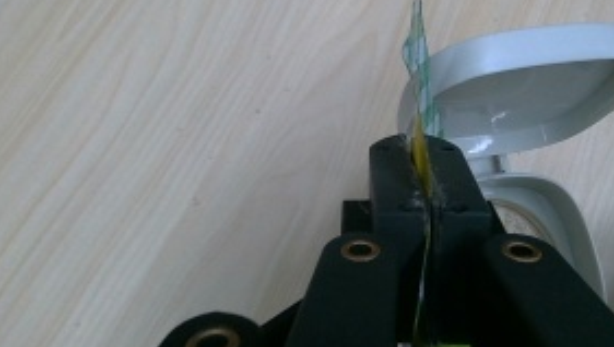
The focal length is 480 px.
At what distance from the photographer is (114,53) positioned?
326 mm

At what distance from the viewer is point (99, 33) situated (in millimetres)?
330

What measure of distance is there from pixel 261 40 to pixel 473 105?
7.77 inches

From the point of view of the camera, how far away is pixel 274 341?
0.06 m

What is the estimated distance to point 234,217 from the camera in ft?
0.97

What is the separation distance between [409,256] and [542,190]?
5.23 inches

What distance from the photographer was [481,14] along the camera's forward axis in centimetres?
31.6

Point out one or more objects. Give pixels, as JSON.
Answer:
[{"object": "thin green-checked strip", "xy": [420, 73]}]

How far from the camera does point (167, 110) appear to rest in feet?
1.03

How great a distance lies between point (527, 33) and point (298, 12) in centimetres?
22.7

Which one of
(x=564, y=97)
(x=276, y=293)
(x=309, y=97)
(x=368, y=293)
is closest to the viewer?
(x=368, y=293)

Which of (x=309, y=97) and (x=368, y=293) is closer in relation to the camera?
(x=368, y=293)

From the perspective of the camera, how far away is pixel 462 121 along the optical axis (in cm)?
16.8

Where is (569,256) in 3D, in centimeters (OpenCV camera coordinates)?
(11.1, 3.6, 19.1)

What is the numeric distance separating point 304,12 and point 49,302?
234 millimetres

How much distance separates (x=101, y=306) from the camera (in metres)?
0.29

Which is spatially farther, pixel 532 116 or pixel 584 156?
pixel 584 156

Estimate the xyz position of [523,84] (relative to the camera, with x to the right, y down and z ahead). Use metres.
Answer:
(0.071, -0.029, 0.146)
